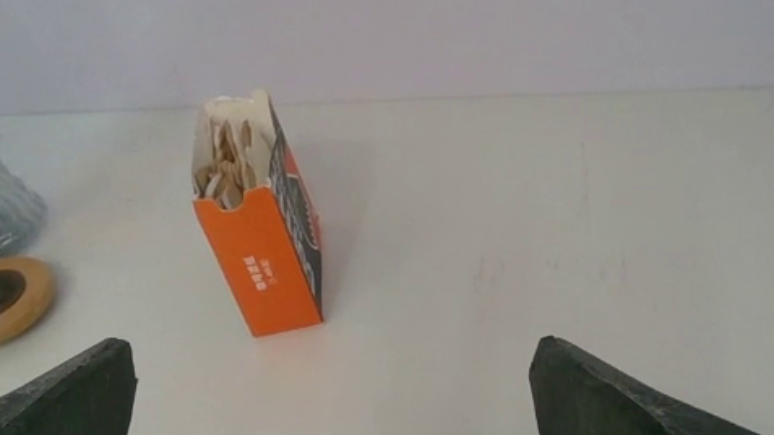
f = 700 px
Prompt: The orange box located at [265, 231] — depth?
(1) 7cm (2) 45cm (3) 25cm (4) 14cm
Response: (2) 45cm

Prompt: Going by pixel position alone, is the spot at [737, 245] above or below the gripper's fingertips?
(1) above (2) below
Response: (1) above

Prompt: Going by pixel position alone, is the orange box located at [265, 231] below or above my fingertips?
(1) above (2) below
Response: (1) above

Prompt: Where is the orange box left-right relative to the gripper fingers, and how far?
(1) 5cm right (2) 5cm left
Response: (2) 5cm left

